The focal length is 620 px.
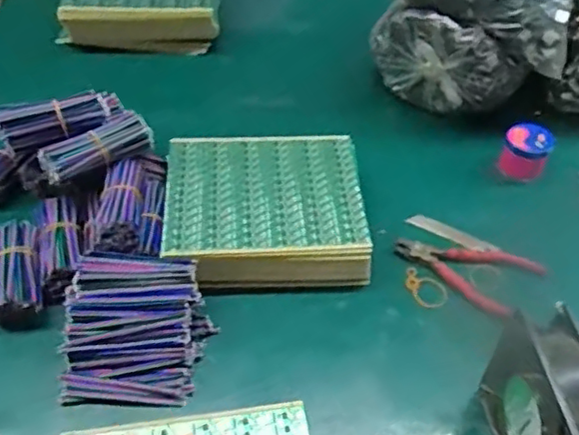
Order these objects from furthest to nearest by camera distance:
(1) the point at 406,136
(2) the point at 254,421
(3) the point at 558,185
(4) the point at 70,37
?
1. (4) the point at 70,37
2. (1) the point at 406,136
3. (3) the point at 558,185
4. (2) the point at 254,421

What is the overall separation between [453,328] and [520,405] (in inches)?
5.10

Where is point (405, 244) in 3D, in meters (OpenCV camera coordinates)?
(0.121, 0.028, 0.629)

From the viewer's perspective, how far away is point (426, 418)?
502 millimetres

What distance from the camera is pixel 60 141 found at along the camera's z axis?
24.30 inches

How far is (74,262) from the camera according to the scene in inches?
21.19

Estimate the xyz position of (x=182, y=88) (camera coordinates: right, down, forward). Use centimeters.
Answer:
(-14.5, -17.5, 86.4)

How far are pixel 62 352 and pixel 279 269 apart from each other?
20.2 cm

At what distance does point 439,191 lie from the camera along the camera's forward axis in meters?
0.735

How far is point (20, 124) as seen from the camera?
24.38 inches

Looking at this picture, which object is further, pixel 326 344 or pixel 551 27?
pixel 551 27

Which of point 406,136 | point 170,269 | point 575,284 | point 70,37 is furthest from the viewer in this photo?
point 70,37

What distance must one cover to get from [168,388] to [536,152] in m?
0.471

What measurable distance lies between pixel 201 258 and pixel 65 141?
0.582ft

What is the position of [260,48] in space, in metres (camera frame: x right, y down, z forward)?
(-0.041, -0.243, 0.914)

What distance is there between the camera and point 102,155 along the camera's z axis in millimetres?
604

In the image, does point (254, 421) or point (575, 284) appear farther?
point (575, 284)

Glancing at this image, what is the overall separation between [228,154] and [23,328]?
10.22 inches

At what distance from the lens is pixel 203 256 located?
569mm

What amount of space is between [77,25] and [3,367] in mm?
494

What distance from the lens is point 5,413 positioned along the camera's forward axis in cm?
50.2

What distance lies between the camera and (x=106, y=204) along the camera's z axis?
1.875 ft
